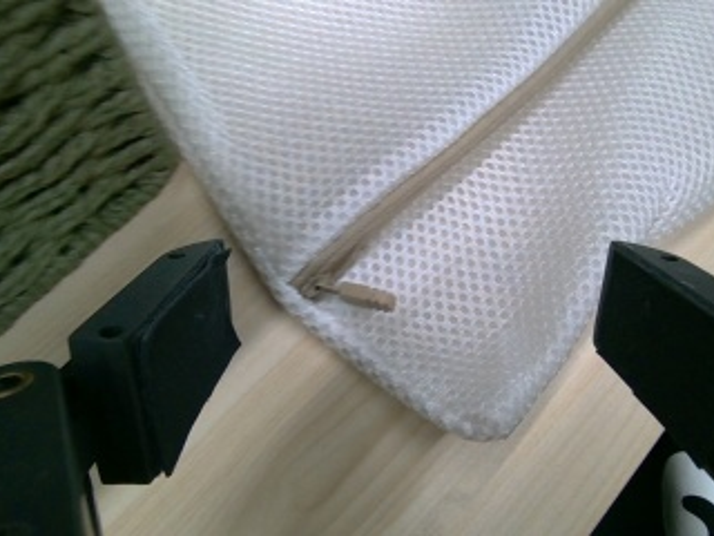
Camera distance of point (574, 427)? 155 mm
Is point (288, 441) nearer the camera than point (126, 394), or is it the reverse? point (126, 394)
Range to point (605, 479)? 152 mm
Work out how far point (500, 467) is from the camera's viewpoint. 150 mm
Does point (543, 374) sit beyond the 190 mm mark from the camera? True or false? false
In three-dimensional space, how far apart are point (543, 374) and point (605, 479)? 40 mm
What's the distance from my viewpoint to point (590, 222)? 164 mm
